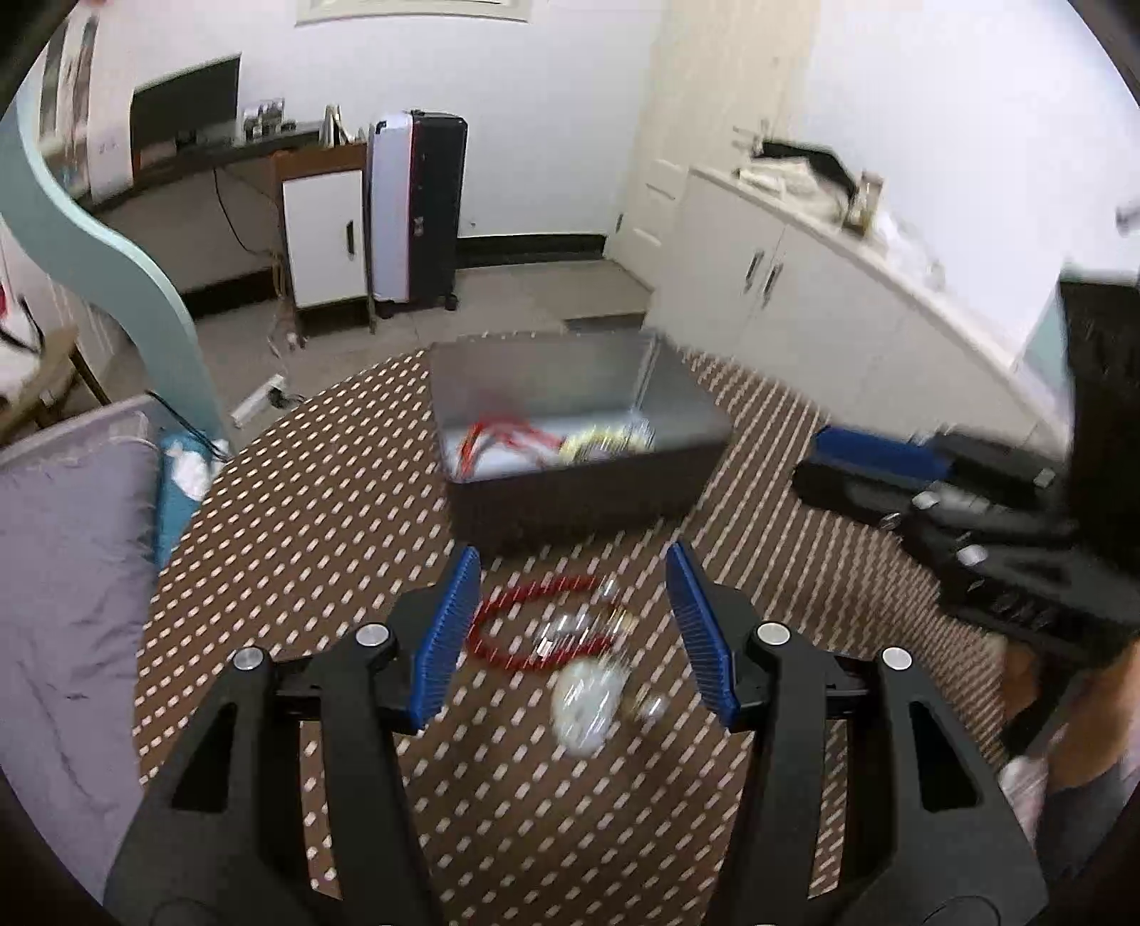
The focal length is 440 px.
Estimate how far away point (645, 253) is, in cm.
210.9
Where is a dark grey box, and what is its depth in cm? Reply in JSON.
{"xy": [585, 492], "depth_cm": 19.8}
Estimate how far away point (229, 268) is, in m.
1.435
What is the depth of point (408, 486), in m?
0.234
